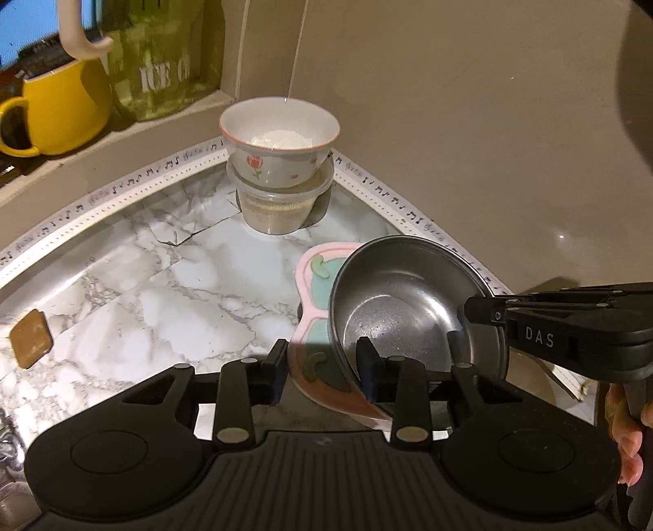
Prompt: Give the depth of the spot at pixel x=142, y=168 relative to the camera. In mm, please. Just the number.
Response: 262

Prompt: Could you figure out which of the spot at pixel x=301, y=417 and the spot at pixel x=190, y=135 is farther away?
Response: spot at pixel x=190, y=135

Prompt: The spot at pixel x=417, y=215 vs the spot at pixel x=503, y=270, which is nearer the lens?
Response: spot at pixel x=503, y=270

Prompt: Guess how far the spot at pixel x=163, y=262 is from the lens. In mm, please. Just the number.
Response: 291

